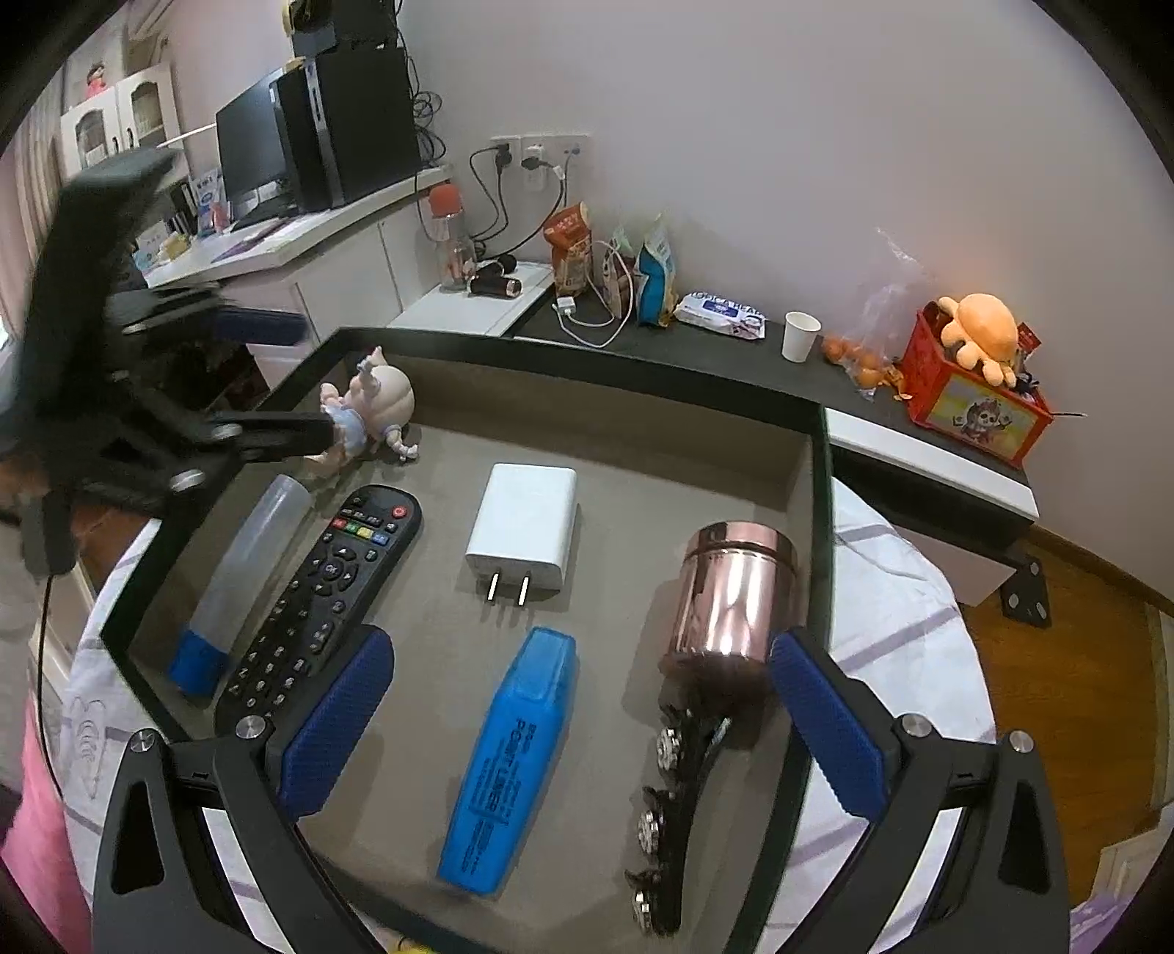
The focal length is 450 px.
If you removed whichever of the remote @ 328,597 or the white charger @ 519,541 is further left in the image, which would remain?
Options: the white charger | the remote
the white charger
If the figurine @ 376,405 is the target, which direction of camera turn would worsen the aim, right or left?
Options: left | right
right
Does a band rising from the image's bottom edge touch the remote @ 328,597 before it touches the figurine @ 376,405?
Options: no | yes
yes
